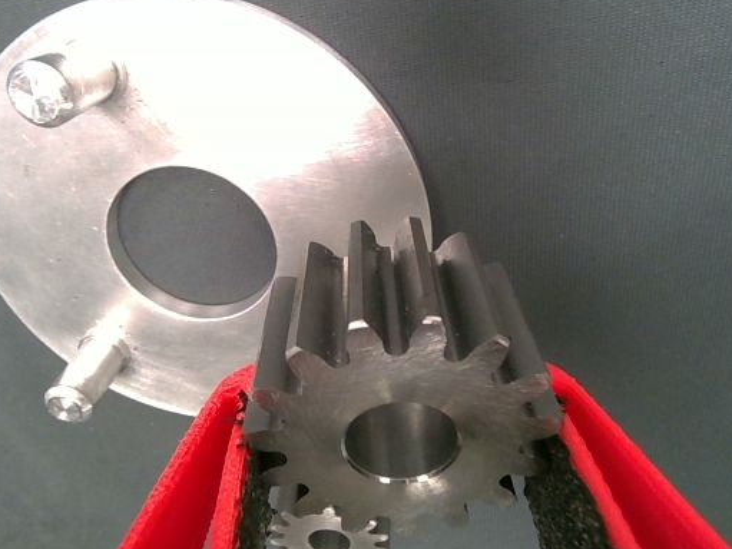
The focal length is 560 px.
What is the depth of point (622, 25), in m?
0.123
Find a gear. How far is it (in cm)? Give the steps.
Location: (401, 386)
Endpoints: (249, 440), (525, 323)
Apparent size = √((525 - 249)² + (440 - 323)²) = 300 px
True size ≈ 4.0 cm
Depth = focal length · true size / apparent size = 560 · 4.0 / 300 = 7.5 cm
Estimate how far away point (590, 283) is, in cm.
15.7
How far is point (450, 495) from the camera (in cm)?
8.0
